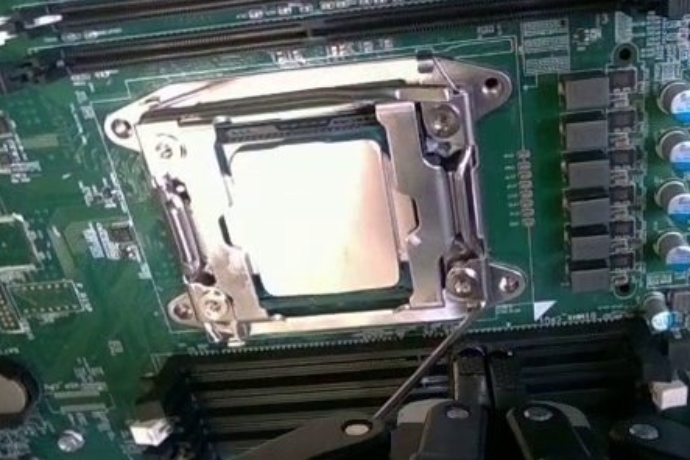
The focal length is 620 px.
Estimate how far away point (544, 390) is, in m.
0.181
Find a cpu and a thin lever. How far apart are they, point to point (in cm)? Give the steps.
Cpu: at (316, 215), depth ≈ 15.6 cm
Thin lever: at (418, 373), depth ≈ 17.6 cm
Offset across the image ≈ 5.3 cm
Depth offset = 17.6 - 15.6 = 2.0 cm
Distance = sqrt(offset across the image^2 + depth offset^2) = sqrt(5.3^2 + 2.0^2) = 5.7 cm
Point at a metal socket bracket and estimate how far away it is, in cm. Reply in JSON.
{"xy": [444, 187], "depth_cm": 15.3}
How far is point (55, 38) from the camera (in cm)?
14.3
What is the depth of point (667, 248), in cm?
16.0
